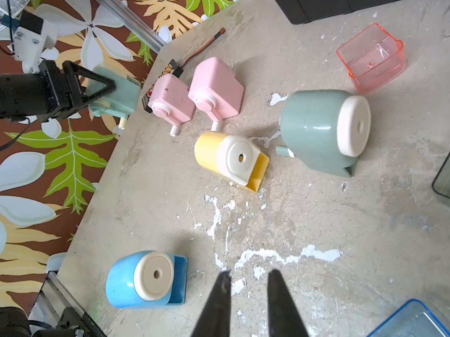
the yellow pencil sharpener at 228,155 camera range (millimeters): 257
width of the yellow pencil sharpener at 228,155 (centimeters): 5
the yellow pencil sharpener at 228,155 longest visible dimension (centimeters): 10
